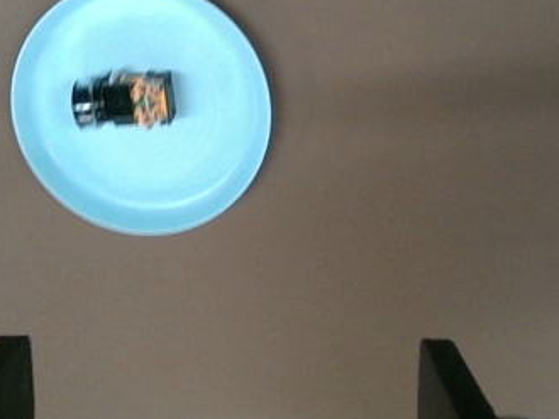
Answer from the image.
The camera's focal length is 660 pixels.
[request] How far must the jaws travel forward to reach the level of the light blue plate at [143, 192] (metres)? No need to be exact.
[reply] I'd say 0.33 m.
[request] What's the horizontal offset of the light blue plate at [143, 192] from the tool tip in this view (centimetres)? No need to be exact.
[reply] That's 8 cm to the left.
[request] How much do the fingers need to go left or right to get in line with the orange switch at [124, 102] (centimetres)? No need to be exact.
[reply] My estimate is 9 cm to the left.
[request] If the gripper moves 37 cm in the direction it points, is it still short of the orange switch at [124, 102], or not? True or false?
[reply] false
